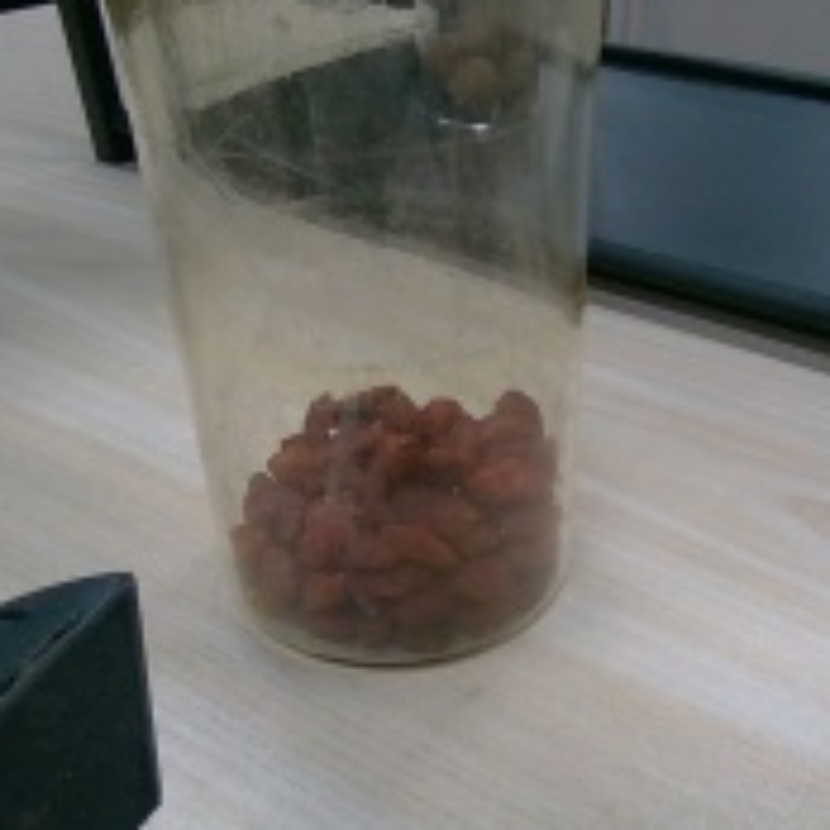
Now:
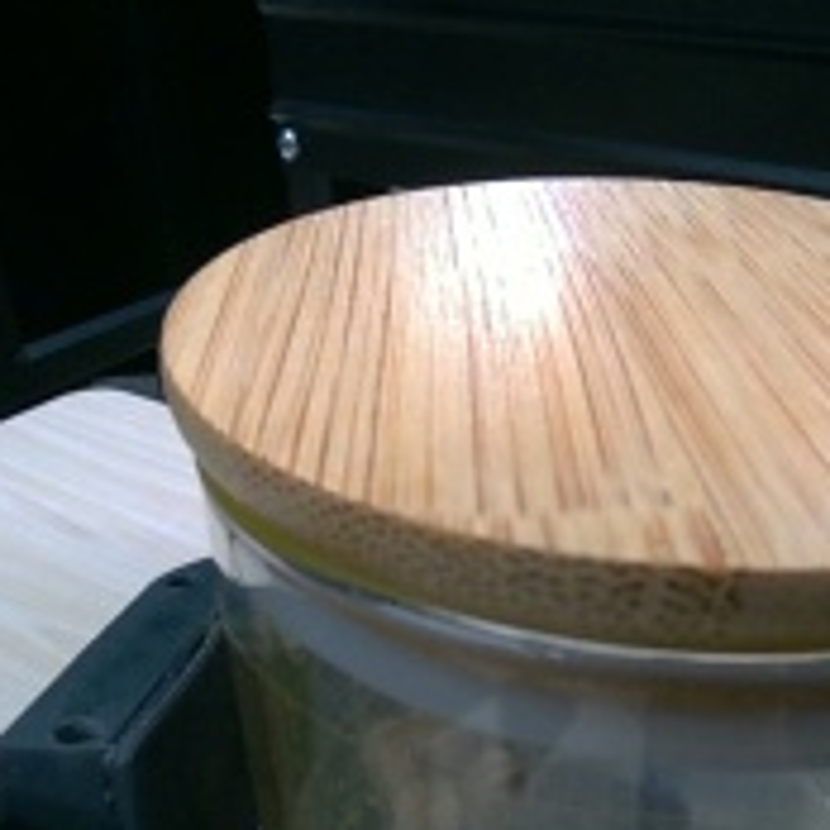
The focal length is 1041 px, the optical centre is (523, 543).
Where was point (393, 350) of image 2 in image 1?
out of view
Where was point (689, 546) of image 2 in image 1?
out of view
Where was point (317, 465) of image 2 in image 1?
out of view
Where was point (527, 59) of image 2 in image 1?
out of view
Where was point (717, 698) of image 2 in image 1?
out of view
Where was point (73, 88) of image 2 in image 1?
out of view
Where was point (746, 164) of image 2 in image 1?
out of view
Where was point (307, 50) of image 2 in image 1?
out of view
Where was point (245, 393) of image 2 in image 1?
out of view
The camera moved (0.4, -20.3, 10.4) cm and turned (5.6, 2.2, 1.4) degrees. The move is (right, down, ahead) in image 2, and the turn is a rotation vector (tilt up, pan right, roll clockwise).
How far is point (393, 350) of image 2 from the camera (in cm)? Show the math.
Match in image 1: out of view, so can't triangulate
Depth by eye ≈ 6.1 cm
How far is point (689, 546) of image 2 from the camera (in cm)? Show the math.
Match in image 1: out of view, so can't triangulate
Depth by eye ≈ 4.5 cm
